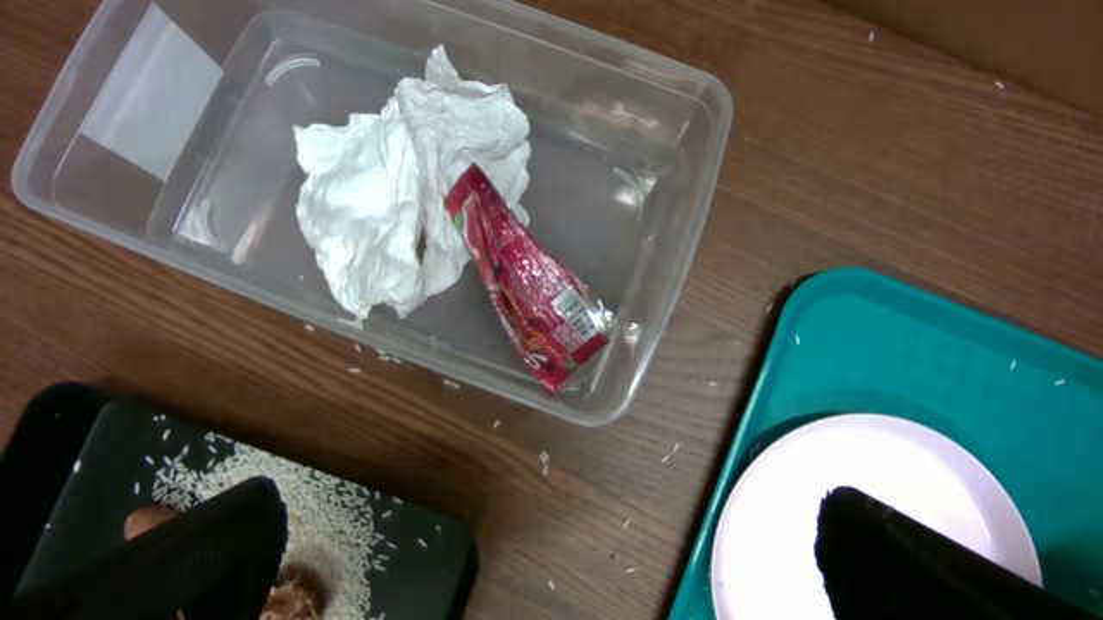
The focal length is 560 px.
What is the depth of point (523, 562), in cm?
34.1
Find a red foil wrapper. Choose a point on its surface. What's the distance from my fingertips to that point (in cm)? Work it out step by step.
Where the fingertips would meet: at (548, 510), depth ≈ 9.5 cm
Red foil wrapper: at (557, 321), depth ≈ 34.4 cm
Ahead = object depth - fingertip depth = 34.4 - 9.5 = 24.9 cm
Right of the fingertips ≈ 0.3 cm
Down from the fingertips ≈ -2.8 cm
Distance = √(ahead² + right² + down²) = √(24.9² + 0.3² + (-2.8)²) = 25.1 cm
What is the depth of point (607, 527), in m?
0.34
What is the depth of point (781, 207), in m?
0.38
